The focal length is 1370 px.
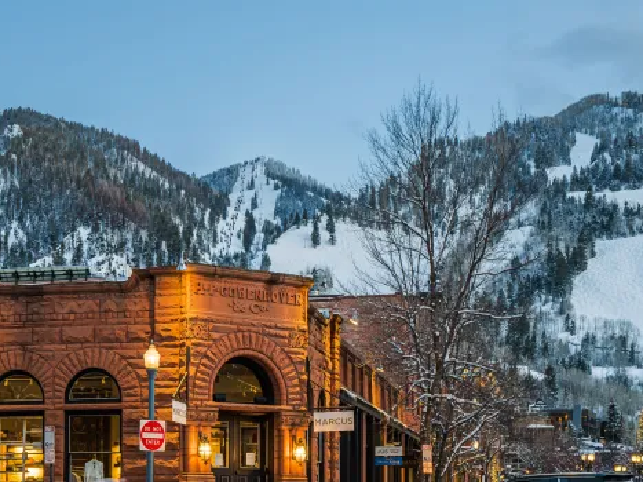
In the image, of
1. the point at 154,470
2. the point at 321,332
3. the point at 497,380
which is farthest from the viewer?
the point at 497,380

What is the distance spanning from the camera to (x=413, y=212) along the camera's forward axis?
4429cm

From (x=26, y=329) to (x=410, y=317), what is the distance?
11.4 m

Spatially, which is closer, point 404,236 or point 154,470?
point 154,470

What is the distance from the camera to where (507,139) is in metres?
41.7

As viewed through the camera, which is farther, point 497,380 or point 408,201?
point 497,380

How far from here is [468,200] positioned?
41.5 m

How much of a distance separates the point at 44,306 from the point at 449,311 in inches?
450

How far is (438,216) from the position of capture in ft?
136

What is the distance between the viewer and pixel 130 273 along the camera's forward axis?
35978mm

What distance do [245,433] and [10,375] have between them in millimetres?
6665

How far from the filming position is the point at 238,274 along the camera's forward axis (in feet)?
120

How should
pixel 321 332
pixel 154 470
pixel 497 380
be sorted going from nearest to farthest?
pixel 154 470
pixel 321 332
pixel 497 380

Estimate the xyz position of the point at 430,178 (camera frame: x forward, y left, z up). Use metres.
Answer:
(40.83, -3.22, 1.86)

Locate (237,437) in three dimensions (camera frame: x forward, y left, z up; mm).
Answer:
(37874, 2320, -5423)

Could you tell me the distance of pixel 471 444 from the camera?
214ft

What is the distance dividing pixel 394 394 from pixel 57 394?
105 ft

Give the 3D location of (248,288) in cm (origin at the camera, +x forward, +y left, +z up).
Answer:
(3726, 198, -129)

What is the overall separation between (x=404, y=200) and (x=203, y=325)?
27.8ft

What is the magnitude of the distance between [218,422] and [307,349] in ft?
11.2

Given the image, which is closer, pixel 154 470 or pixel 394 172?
pixel 154 470

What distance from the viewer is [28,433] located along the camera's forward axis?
36.7 metres

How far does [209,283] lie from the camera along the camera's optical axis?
3628 cm
